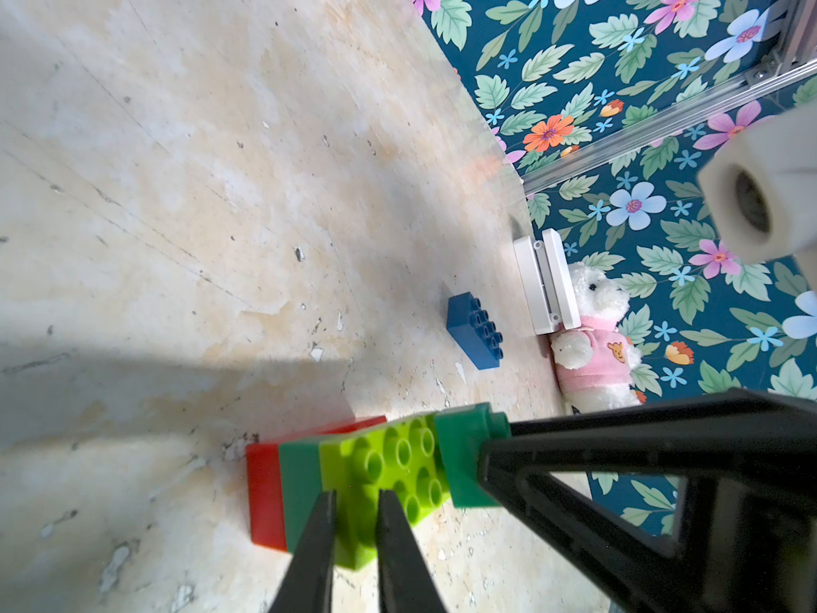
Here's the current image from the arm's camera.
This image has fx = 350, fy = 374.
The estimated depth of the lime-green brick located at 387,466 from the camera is 4 in.
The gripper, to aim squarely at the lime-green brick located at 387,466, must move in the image up.
